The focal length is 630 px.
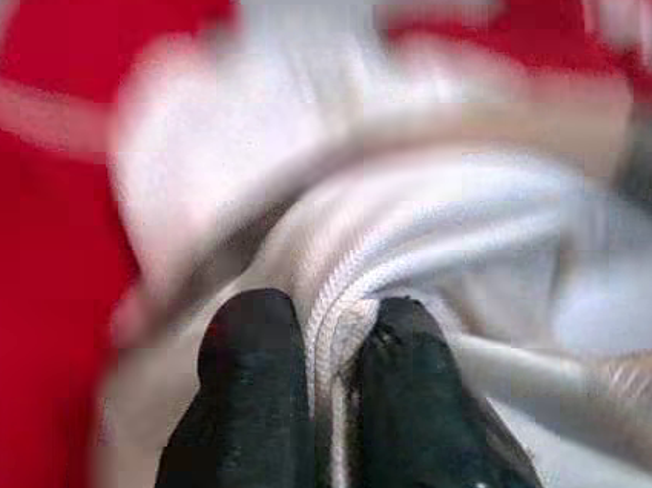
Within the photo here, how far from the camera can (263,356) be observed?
7.1cm

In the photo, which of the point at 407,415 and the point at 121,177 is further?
the point at 121,177

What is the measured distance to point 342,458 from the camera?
7.0cm

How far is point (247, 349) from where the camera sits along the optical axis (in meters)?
0.072

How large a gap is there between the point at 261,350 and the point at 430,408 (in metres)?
0.020

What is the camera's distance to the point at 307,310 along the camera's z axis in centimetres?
8.6

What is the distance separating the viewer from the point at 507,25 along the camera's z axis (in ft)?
1.370

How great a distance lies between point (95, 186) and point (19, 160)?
0.082 feet

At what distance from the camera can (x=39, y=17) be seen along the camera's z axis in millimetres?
343

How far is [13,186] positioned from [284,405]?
0.153m

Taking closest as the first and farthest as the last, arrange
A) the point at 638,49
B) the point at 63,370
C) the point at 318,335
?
the point at 318,335 → the point at 63,370 → the point at 638,49

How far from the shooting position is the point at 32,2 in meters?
0.356

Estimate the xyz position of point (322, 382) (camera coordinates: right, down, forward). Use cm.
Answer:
(0.0, 1.7, 7.8)

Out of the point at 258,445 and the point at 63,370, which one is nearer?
the point at 258,445

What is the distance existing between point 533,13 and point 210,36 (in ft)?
0.690

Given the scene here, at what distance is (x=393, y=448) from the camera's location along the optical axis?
0.063 m

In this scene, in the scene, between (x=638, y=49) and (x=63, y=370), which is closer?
(x=63, y=370)

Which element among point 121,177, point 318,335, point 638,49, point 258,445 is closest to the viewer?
point 258,445

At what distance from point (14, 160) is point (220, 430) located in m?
0.164

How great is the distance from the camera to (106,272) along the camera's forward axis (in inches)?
7.12

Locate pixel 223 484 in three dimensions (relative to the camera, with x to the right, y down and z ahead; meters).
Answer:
(-0.009, 0.022, 0.056)

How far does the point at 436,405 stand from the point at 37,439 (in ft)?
0.328

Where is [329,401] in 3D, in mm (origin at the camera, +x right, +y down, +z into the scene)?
(0, 19, 76)
